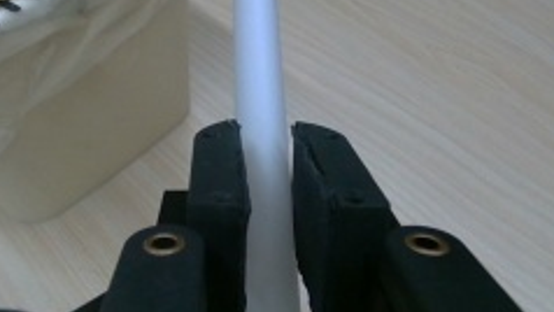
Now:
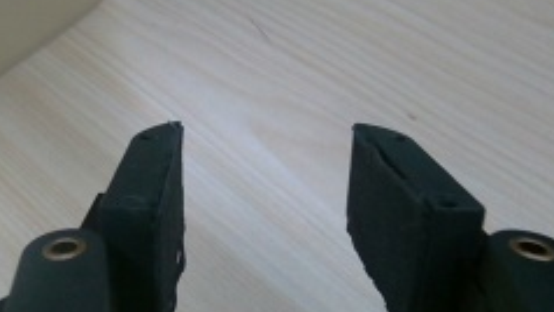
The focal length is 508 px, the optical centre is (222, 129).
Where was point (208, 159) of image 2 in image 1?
hidden
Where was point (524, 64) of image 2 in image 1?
[549, 199]
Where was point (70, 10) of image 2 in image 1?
[163, 129]
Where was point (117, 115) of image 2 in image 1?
hidden
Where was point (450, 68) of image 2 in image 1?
[480, 200]
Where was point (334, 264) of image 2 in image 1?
out of view
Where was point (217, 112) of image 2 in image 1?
hidden
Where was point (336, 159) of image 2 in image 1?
hidden
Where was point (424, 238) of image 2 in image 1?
on the gripper
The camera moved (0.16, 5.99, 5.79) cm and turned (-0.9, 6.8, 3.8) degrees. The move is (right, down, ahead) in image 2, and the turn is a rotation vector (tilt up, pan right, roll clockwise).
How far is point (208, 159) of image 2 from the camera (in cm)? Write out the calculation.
Match in image 1: hidden, so can't triangulate
Estimated depth ~ 22.4 cm
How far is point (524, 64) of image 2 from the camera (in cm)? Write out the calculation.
Match in image 1: (549, 199)
Lens distortion: small
Corrected for the turn = (549, 199) rotated by (0.9, -6.8, -3.8) degrees = (472, 168)
Shift in y = 168 - 64 = 104 px
Pixels from centre = 168 - 129 = 39 px
Depth = (focal length * move down - pixels from centre * move ahead) / shift = (508 * 5.99 - 39 * 5.79) / 104 = (3042.92 - 225.81) / 104 = 2817.11 / 104 = 27.1 cm
